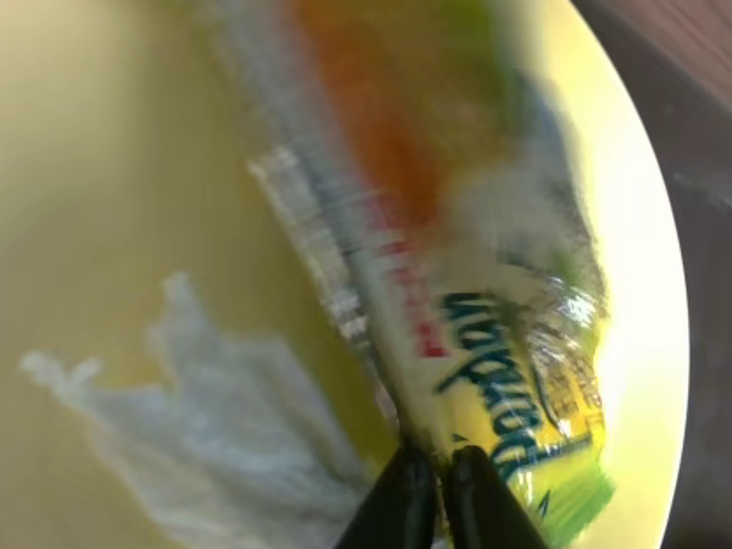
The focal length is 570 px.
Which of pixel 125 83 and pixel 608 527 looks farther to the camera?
pixel 608 527

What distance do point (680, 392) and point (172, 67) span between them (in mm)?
120

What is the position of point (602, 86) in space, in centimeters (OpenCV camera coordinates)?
(4.7, -3.7, 10.7)

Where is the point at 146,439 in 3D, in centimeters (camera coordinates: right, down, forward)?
(-3.5, 2.7, 9.6)

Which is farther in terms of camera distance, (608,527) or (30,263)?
(608,527)

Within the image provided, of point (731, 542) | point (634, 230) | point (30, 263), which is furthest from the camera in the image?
point (731, 542)

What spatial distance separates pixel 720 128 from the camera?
0.151 meters

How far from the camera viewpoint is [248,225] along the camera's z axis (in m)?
0.103

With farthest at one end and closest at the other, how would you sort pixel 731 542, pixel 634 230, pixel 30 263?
pixel 731 542 > pixel 634 230 > pixel 30 263

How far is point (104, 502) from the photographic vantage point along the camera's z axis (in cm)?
9.5

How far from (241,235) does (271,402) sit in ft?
0.098

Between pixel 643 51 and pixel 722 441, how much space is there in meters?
0.122

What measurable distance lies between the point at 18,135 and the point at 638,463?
0.130 metres

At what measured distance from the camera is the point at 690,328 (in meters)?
0.157

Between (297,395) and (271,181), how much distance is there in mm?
39

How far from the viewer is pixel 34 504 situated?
9.1 cm

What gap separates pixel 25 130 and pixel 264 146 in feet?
0.113

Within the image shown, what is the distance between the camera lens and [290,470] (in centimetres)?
10.3

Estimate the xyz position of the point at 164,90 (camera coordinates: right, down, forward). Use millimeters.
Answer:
(-32, -29, 95)

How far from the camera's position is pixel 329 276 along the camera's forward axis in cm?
10.7

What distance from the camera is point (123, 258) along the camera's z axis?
3.73 inches

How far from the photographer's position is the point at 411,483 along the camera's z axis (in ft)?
0.254

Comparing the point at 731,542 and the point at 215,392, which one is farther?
the point at 731,542
